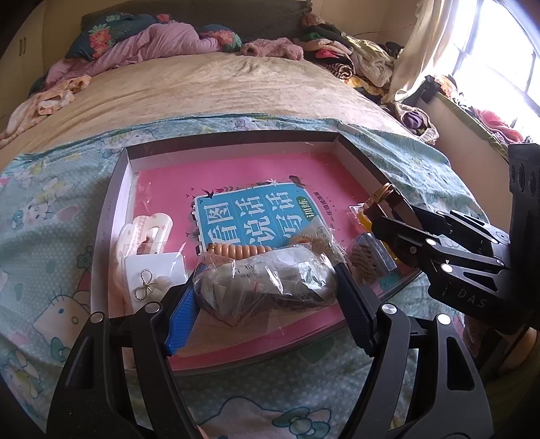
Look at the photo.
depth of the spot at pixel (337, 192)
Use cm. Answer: 24.2 cm
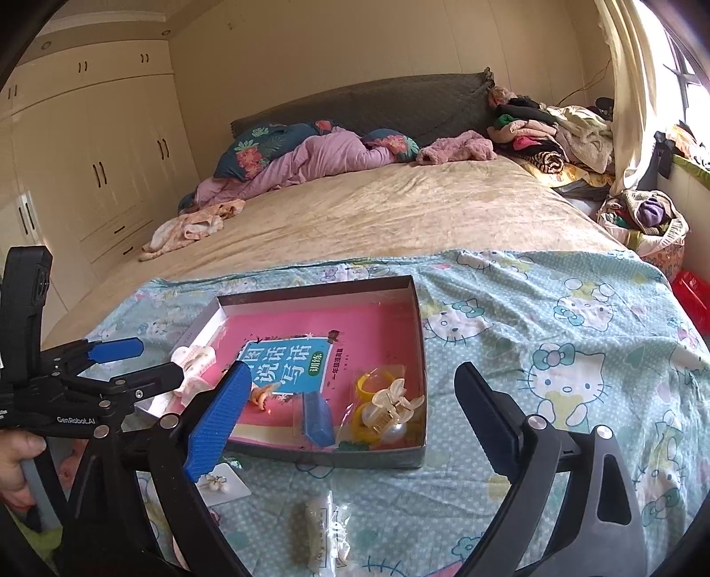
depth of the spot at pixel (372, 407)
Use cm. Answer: 19.0 cm
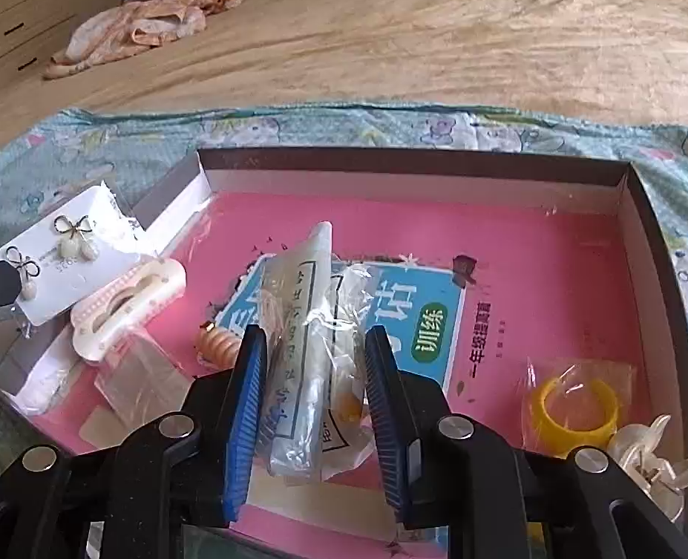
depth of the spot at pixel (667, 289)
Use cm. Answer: 16.6 cm
